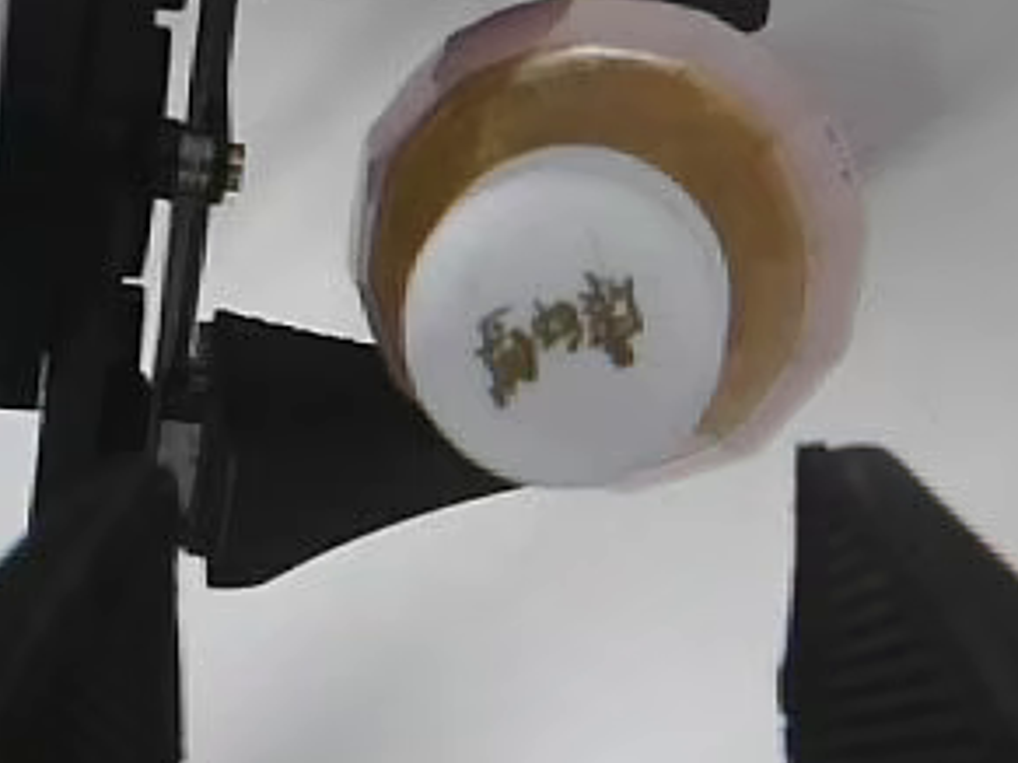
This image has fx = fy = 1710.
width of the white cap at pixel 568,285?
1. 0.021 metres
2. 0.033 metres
2

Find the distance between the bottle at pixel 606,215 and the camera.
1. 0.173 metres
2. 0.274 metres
1

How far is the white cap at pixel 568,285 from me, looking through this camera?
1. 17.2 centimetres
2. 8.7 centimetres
1

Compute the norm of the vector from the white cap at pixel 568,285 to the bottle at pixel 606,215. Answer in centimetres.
0.8 centimetres.

